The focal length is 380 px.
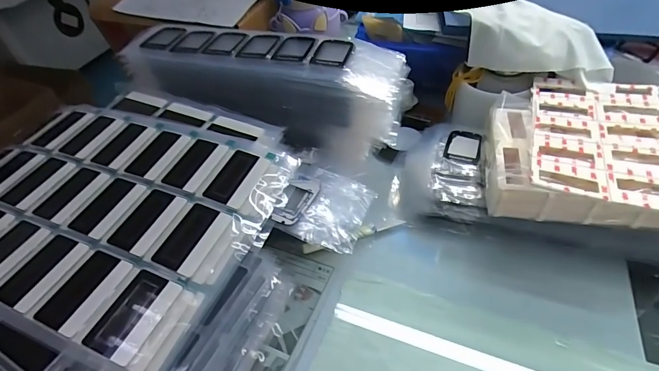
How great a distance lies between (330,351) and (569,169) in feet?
0.81

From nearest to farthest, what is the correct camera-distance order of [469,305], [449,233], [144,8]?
[469,305] < [449,233] < [144,8]

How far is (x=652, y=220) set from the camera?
0.31 m

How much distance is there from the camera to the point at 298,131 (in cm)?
43.2

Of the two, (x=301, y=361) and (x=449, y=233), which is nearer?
(x=301, y=361)

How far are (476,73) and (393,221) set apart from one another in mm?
203

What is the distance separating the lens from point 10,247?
0.28 metres

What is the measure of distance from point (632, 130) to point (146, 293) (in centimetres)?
41.9

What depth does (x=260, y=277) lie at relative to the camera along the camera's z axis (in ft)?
1.06

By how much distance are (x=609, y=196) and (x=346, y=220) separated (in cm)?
20.7

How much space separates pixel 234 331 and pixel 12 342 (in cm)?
13.8

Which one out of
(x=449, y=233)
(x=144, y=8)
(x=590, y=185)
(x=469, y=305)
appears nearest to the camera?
(x=590, y=185)

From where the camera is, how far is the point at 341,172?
0.41 meters

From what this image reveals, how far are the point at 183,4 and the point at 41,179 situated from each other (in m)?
0.59

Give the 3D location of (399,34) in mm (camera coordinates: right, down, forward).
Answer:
(91, -198, 501)

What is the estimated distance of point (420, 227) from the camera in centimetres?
39.4

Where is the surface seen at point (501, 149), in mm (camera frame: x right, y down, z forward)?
(156, -33, 346)

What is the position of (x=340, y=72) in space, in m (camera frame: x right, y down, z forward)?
(0.011, -0.110, 0.374)

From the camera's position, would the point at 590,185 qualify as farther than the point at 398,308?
No

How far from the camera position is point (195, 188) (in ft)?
1.02

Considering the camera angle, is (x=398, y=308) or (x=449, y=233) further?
(x=449, y=233)

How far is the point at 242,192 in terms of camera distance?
1.005 ft

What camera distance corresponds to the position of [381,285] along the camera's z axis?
363 millimetres
